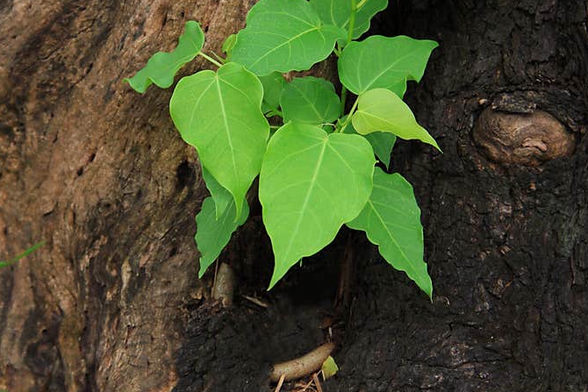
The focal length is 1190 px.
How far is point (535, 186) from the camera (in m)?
0.58
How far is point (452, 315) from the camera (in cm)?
60.3
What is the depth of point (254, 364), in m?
0.64
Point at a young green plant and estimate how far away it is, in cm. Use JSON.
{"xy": [310, 110], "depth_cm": 57.0}
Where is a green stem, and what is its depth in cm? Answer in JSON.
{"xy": [352, 10], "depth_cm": 55.8}
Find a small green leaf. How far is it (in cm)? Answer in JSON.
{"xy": [311, 188], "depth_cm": 51.2}
